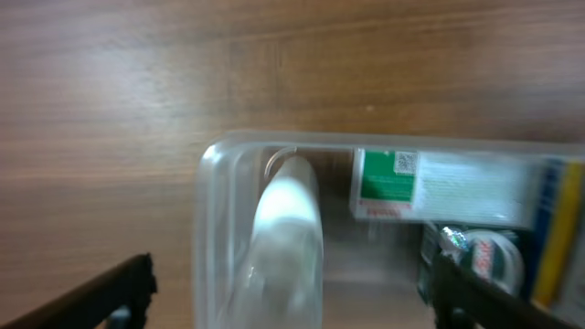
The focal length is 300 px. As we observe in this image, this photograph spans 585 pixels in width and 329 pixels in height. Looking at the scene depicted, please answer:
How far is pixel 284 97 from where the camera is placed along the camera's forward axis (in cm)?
22.0

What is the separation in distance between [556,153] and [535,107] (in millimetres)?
39

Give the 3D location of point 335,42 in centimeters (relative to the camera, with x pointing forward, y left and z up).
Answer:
(21.2, -3.0, 8.8)

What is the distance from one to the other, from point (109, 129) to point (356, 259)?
0.726ft

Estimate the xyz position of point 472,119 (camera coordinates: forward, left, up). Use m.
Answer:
(0.215, -0.131, 0.033)

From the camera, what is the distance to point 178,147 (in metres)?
0.230

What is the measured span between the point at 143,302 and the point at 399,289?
0.684ft

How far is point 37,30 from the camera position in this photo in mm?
222

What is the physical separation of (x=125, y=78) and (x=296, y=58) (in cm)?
13.1

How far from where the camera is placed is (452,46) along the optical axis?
0.683 feet

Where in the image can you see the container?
[212, 160]

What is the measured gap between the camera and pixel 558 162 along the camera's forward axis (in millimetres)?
187

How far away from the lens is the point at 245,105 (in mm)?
223

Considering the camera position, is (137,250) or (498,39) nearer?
(498,39)

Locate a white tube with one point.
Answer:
(288, 228)

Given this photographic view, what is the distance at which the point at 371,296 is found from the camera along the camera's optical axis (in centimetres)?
24.2

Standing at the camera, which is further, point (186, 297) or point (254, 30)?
point (186, 297)

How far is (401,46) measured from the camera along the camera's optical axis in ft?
0.690
